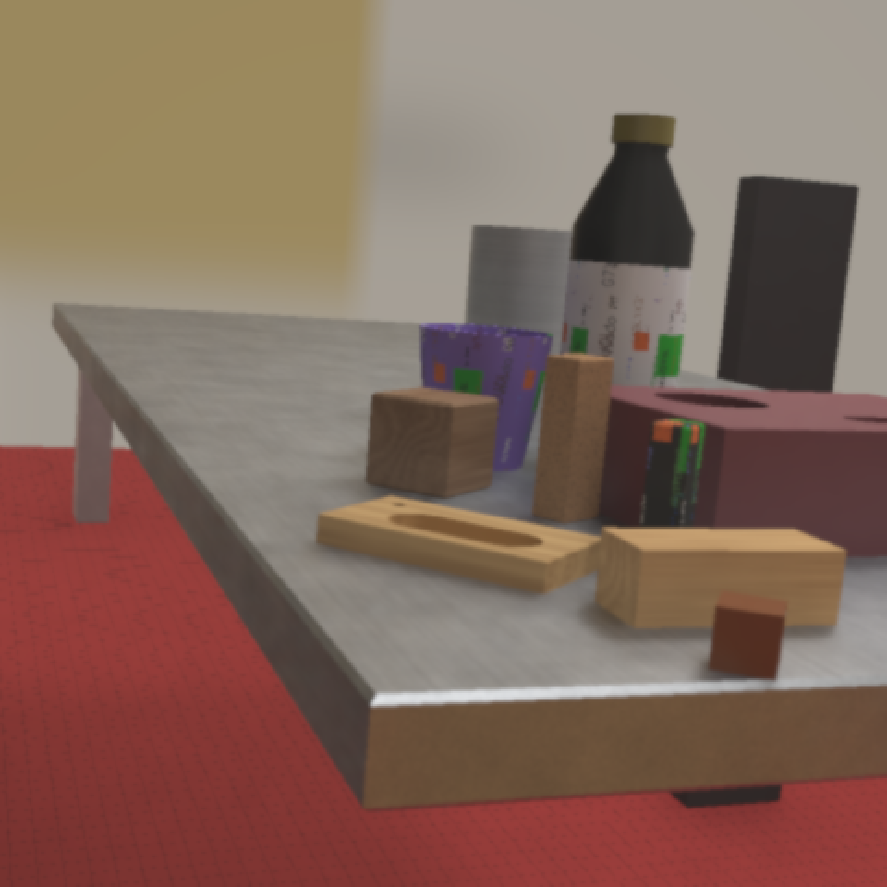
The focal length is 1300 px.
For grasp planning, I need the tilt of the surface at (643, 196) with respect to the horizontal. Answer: 64 degrees
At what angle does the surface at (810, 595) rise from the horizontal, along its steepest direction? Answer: 90 degrees
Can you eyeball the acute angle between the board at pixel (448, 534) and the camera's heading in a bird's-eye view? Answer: 61 degrees
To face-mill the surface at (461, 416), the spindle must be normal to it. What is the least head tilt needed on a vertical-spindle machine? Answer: 89 degrees
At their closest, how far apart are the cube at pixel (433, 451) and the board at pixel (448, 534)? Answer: 58 mm
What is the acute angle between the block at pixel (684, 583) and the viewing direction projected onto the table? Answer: 71 degrees
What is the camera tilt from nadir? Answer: 81 degrees
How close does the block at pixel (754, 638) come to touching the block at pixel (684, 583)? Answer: 22 mm
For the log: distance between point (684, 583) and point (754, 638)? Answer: 43 mm
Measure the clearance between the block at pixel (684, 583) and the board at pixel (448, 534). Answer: 15 mm
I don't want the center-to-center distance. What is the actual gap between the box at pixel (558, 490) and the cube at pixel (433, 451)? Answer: 40 mm
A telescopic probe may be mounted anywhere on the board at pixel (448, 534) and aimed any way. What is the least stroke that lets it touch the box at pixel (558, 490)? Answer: 55 mm
